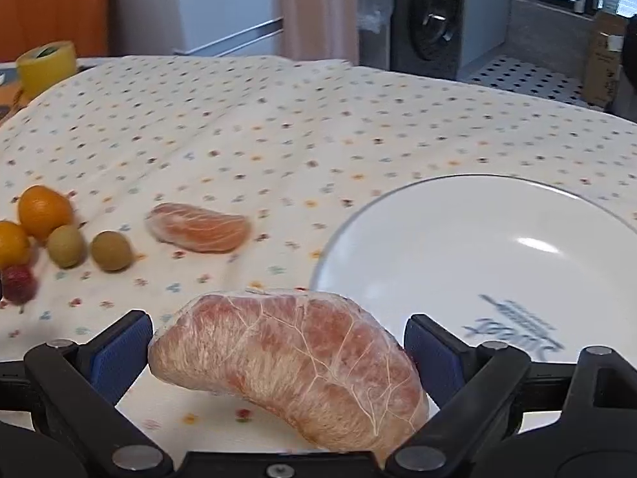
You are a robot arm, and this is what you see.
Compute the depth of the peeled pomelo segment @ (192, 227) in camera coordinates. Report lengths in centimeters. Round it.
~30 centimeters
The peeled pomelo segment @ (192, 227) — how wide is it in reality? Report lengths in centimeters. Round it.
~3 centimeters
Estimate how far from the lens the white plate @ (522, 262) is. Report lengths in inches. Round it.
~10 inches
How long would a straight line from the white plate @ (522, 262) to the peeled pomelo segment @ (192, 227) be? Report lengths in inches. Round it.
~8 inches
